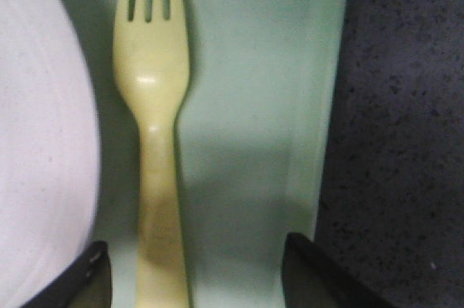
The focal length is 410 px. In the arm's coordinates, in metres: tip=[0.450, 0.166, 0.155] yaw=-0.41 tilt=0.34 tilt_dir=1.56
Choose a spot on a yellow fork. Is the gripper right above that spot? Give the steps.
Yellow fork: at (151, 57)
Going straight down, the gripper lands at: (216, 240)
Offset right in the picture ≈ -0.019 m
Offset up in the picture ≈ 0.065 m
Picture right, in the arm's axes = (cos(yaw), sin(yaw)) = (cos(-0.41), sin(-0.41)) = (0.917, -0.399)
Picture up, in the arm's axes = (-sin(yaw), cos(yaw)) = (0.399, 0.917)
Move = offset right · picture right + offset up · picture up = -0.019 · (0.917, -0.399) + 0.065 · (0.399, 0.917) = (0.009, 0.067) m
Goal = tip + move = (0.450, 0.166) + (0.009, 0.067) = (0.459, 0.233) m
Length of the move = √(0.009² + 0.067²) = 0.068 m
Lined up (within 0.02 m)? 0.068 ≥ 0.02, so no
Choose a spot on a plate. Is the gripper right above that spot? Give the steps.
Plate: at (14, 133)
Going straight down, the gripper lands at: (216, 240)
Offset right in the picture ≈ -0.071 m
Offset up in the picture ≈ 0.040 m
Picture right, in the arm's axes = (cos(yaw), sin(yaw)) = (cos(-0.41), sin(-0.41)) = (0.917, -0.399)
Picture up, in the arm's axes = (-sin(yaw), cos(yaw)) = (0.399, 0.917)
Move = offset right · picture right + offset up · picture up = -0.071 · (0.917, -0.399) + 0.040 · (0.399, 0.917) = (-0.049, 0.065) m
Goal = tip + move = (0.450, 0.166) + (-0.049, 0.065) = (0.401, 0.231) m
Length of the move = √((-0.049)² + 0.065²) = 0.081 m
Lined up (within 0.02 m)? 0.081 ≥ 0.02, so no
